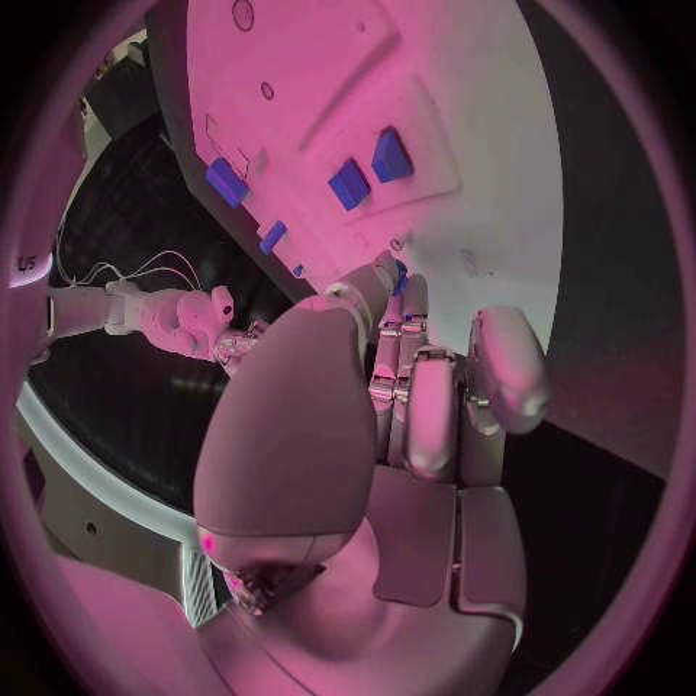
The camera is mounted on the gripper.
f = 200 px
As for point [445, 184] and point [398, 208], the farther away is point [398, 208].
The camera is separated from point [300, 258] by twenty-nine centimetres.
Depth comparison of point [448, 154] and point [490, 279]: the farther is point [490, 279].
In this image, the depth of point [444, 322] is roughly nineteen centimetres.
Looking through the camera, point [290, 161] is about fifteen centimetres away.
